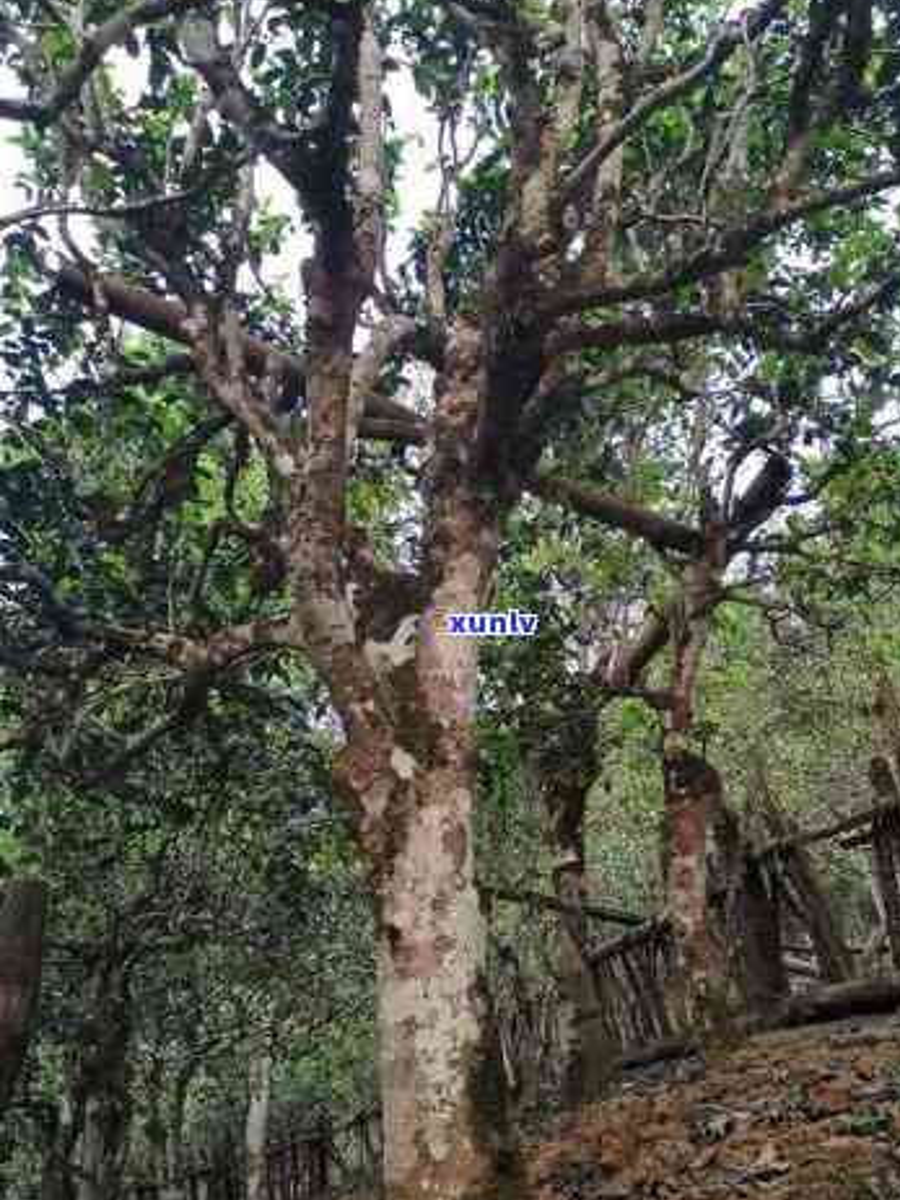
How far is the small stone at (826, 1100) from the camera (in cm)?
557.8
